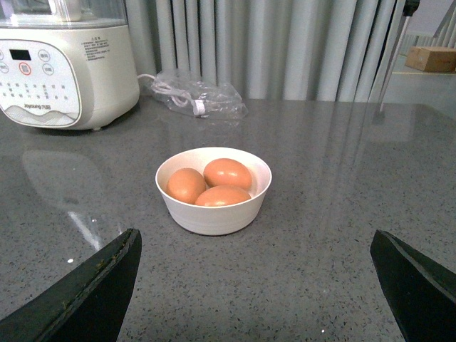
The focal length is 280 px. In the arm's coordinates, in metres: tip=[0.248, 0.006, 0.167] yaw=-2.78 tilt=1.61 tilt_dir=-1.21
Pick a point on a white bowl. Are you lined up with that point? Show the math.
White bowl: pixel (214, 214)
Going straight down, the gripper lands: below the image
Error right in the image ≈ -0.024 m
Error up in the image ≈ 0.129 m
Image right, in the arm's axes = (cos(yaw), sin(yaw)) = (cos(-2.78), sin(-2.78)) = (-0.935, -0.354)
Image up, in the arm's axes = (-sin(yaw), cos(yaw)) = (0.354, -0.935)
Move = error right * image right + error up * image up = -0.024 * (-0.935, -0.354) + 0.129 * (0.354, -0.935) = (0.068, -0.112) m
Target = tip + move = (0.248, 0.006) + (0.068, -0.112) = (0.316, -0.106) m
Length of the move = sqrt(0.068^2 + (-0.112)^2) = 0.131 m
Lined up (within 0.02 m)? 0.131 >= 0.02, so no
